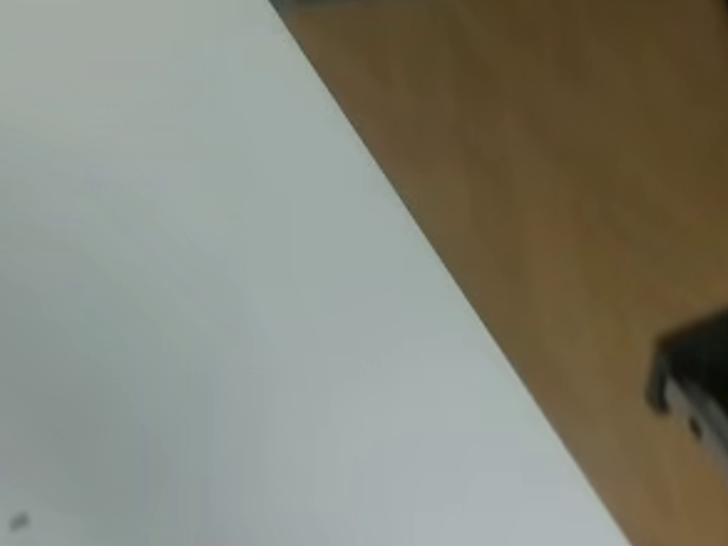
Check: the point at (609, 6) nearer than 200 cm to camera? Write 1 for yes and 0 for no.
0
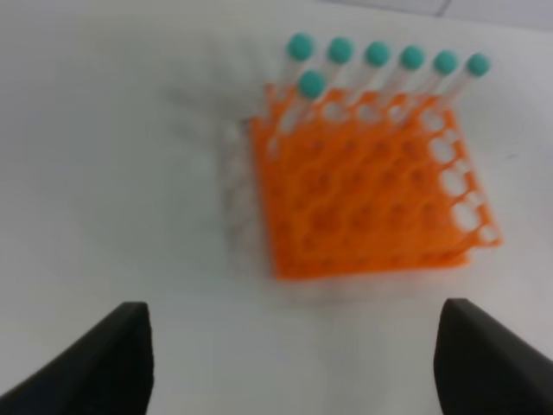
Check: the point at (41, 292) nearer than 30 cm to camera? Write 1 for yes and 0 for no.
0
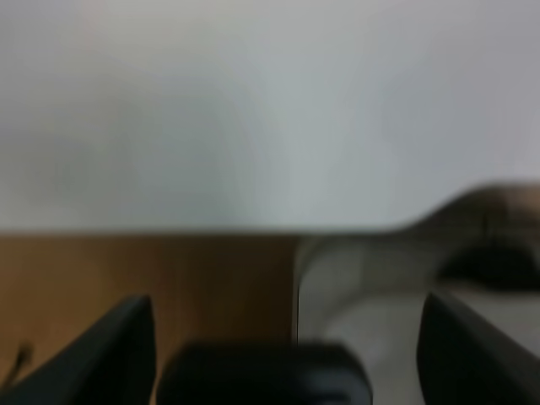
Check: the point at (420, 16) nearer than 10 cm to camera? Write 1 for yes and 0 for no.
0
